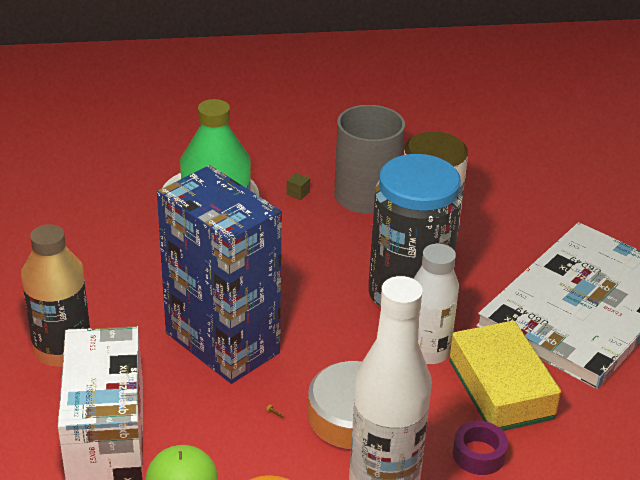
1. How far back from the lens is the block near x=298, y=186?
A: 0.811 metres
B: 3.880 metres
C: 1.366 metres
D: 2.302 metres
C: 1.366 metres
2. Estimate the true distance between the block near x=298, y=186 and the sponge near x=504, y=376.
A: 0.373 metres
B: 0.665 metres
A: 0.373 metres
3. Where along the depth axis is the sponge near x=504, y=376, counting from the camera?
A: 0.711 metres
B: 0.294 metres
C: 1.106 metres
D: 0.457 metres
C: 1.106 metres
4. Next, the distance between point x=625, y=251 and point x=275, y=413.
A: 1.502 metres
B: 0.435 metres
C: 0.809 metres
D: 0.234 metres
B: 0.435 metres
